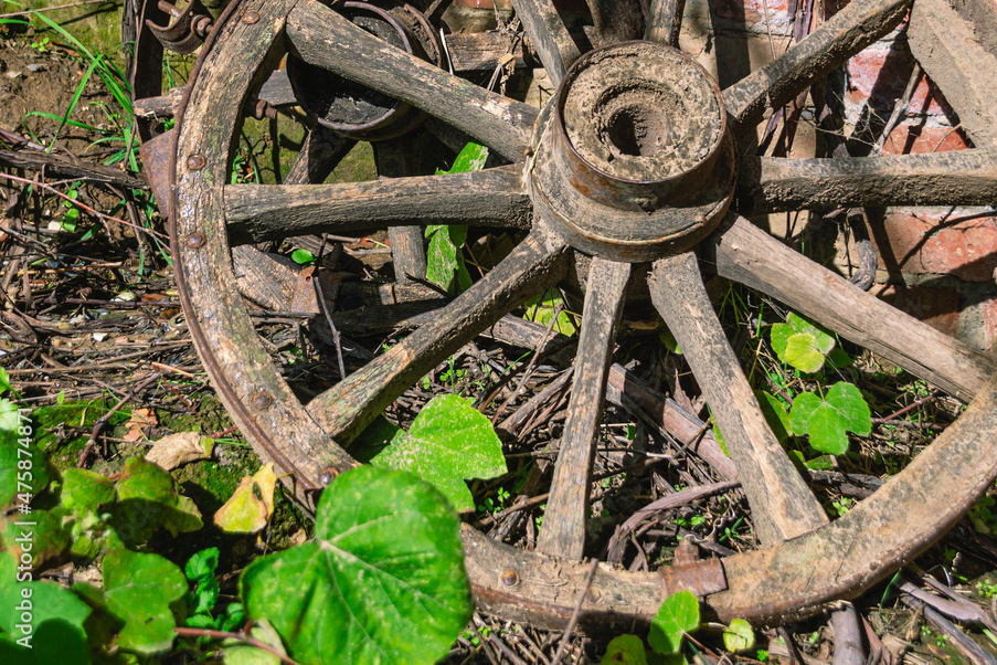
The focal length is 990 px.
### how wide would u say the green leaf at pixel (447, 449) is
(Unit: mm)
Roughly 86 millimetres.

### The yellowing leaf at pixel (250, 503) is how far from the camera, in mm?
Roughly 712 millimetres.

